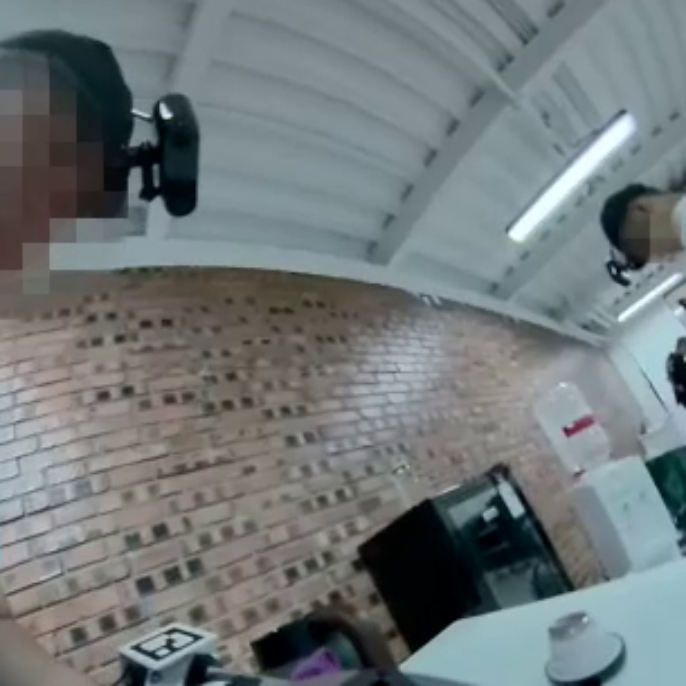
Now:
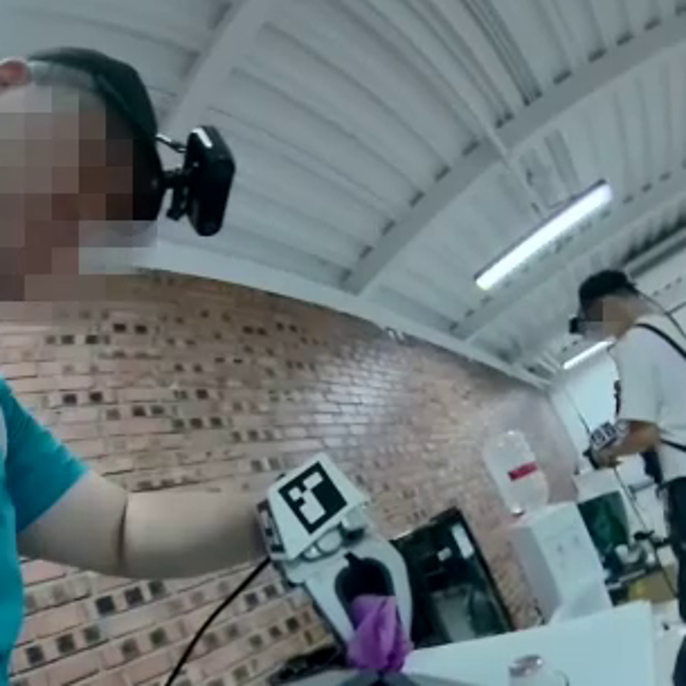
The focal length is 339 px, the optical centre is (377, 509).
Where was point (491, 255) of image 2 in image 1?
[519, 205]
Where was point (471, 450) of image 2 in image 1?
[523, 413]
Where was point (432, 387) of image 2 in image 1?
[476, 350]
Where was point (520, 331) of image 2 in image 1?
[567, 286]
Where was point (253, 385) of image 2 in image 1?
[282, 363]
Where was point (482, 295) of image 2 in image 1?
[519, 251]
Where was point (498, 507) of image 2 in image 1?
[557, 470]
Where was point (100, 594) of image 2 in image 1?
[139, 575]
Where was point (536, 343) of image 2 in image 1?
[585, 296]
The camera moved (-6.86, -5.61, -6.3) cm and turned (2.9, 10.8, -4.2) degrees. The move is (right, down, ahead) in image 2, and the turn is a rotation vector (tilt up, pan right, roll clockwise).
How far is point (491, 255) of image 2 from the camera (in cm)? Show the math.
Same point in image 1: (519, 205)
Lens distortion: too large to triangulate
Depth ≈ 242.2 cm
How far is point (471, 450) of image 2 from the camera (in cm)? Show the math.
Same point in image 1: (523, 413)
Lens distortion: too large to triangulate
Depth ≈ 234.4 cm
